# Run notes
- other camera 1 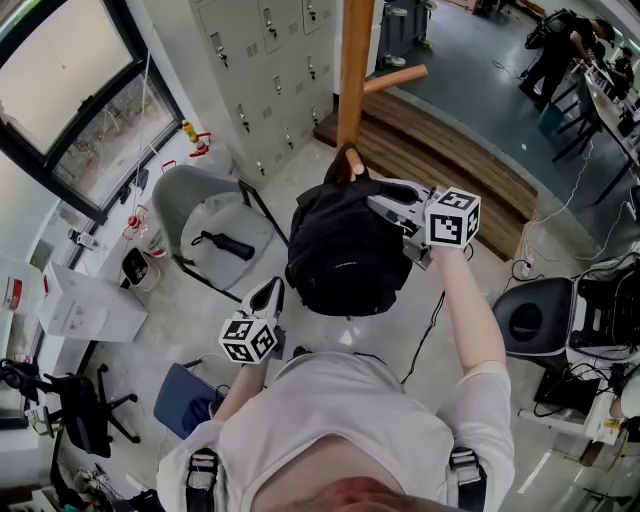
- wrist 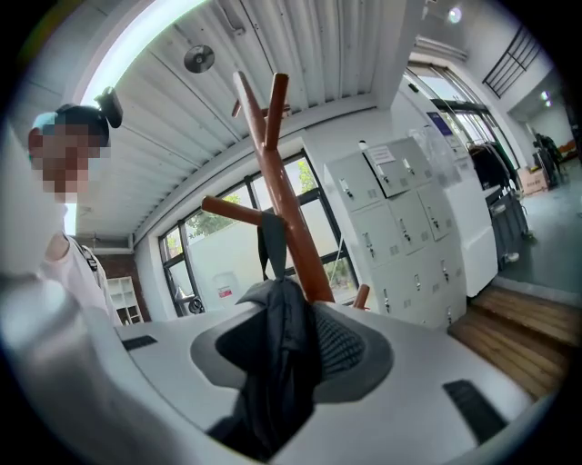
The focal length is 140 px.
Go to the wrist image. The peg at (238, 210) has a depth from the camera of 0.13 m.
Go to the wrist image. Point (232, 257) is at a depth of 1.96 m.
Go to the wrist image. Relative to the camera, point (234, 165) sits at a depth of 1.72 m.
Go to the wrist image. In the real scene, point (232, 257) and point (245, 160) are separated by 1.42 m, point to point.
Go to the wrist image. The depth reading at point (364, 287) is 0.19 m.
